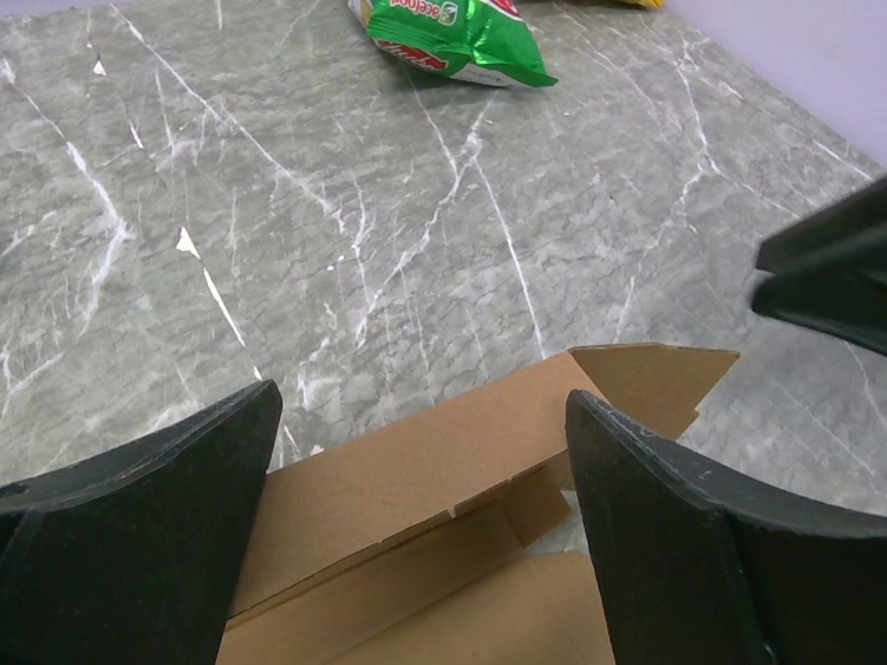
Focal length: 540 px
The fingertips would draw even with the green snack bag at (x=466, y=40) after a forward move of 36.6 centimeters.
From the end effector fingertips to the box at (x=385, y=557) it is 14.0 centimeters.
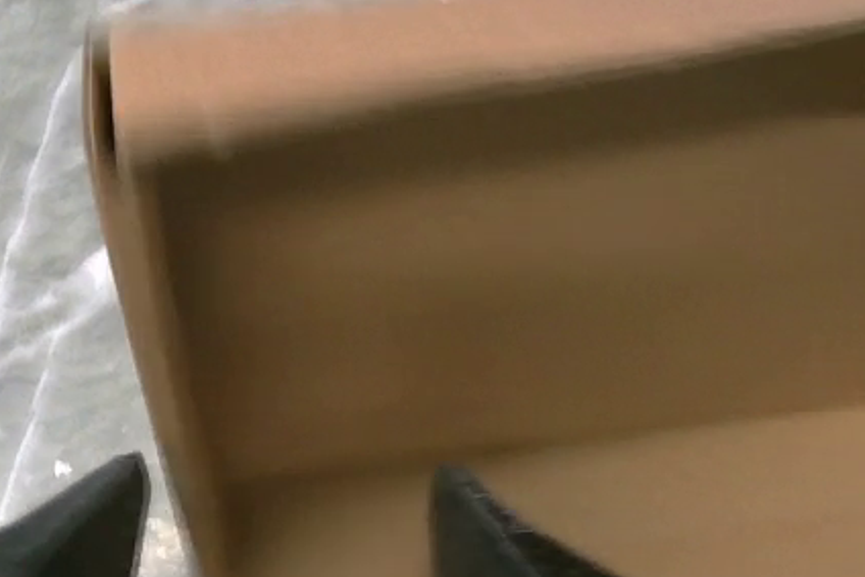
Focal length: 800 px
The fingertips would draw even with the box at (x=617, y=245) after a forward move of 3.8 centimeters.
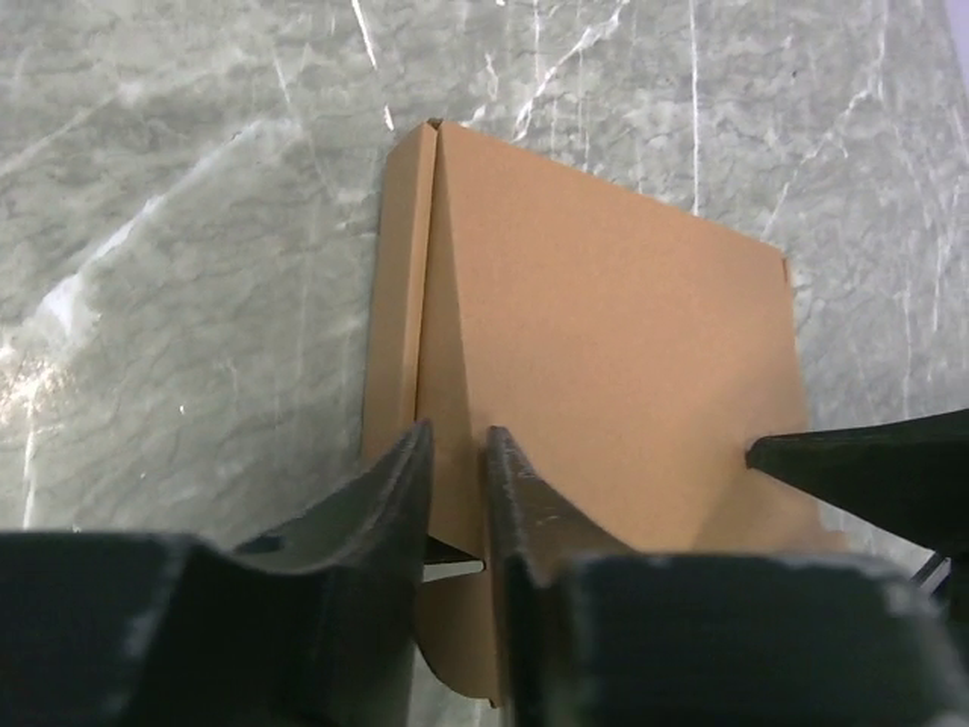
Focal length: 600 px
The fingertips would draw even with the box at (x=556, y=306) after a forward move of 5.2 centimeters.
